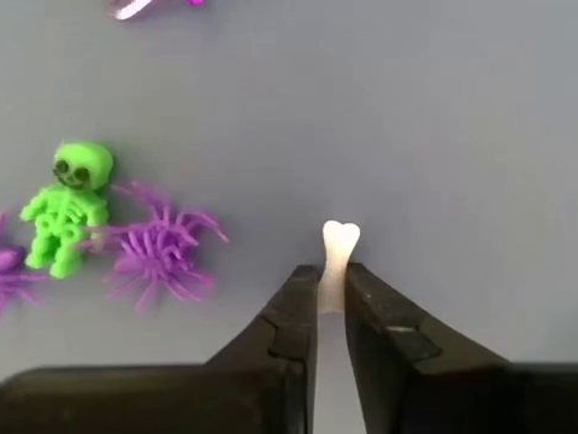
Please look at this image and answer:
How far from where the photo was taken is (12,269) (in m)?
0.108

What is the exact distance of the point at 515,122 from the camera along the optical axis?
99 mm

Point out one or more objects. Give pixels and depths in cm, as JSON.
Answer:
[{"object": "small white bone", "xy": [340, 245], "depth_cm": 10.5}, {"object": "green skeleton", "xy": [68, 205], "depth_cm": 9.4}]

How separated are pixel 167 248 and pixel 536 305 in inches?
4.06

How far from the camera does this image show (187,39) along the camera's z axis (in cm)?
9.5

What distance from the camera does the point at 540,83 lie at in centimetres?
9.7

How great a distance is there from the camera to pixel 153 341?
0.373 feet

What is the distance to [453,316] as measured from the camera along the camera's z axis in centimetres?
11.1

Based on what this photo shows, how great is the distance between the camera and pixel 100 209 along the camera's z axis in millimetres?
98

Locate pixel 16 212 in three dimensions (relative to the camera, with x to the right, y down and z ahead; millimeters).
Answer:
(-72, -1, 105)

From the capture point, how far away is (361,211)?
105mm

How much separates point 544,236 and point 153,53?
11.3 cm

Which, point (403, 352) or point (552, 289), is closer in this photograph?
point (403, 352)

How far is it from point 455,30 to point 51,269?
122 mm

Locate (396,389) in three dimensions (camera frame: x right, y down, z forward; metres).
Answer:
(0.019, 0.030, 0.068)

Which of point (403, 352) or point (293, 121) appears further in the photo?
point (293, 121)

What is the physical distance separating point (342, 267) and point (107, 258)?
0.064 meters

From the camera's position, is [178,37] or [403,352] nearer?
[403,352]
